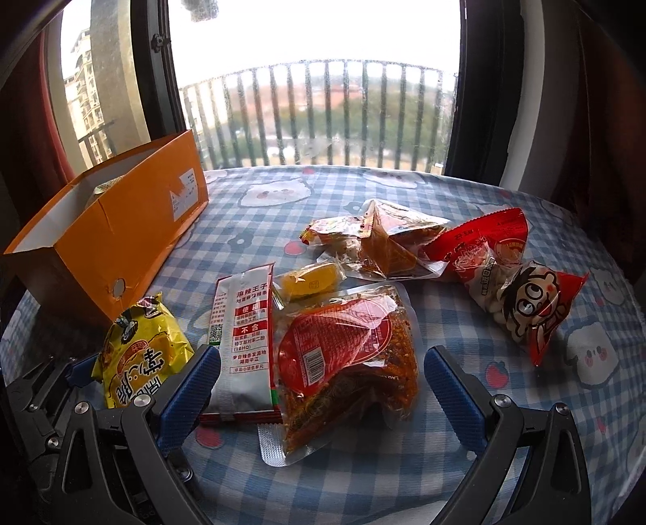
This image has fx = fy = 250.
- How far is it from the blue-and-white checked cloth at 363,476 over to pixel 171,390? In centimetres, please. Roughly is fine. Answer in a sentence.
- It comes to 12 cm.
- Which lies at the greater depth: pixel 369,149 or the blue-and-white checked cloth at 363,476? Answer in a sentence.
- That's pixel 369,149.
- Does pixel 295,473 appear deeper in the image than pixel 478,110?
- no
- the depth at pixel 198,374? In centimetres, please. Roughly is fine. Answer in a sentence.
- It's about 9 cm away.
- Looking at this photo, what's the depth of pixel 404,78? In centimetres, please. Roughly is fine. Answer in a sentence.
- The depth is 128 cm.
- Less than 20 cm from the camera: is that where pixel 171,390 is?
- yes
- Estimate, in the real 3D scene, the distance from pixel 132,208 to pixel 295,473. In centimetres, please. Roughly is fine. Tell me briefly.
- Somewhere around 25 cm.
